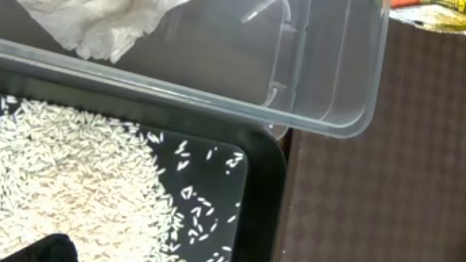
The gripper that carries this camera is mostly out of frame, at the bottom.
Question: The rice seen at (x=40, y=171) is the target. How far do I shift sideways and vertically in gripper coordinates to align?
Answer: It's 14 cm to the left and 8 cm down.

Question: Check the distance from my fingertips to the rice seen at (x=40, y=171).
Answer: Something like 22 cm.

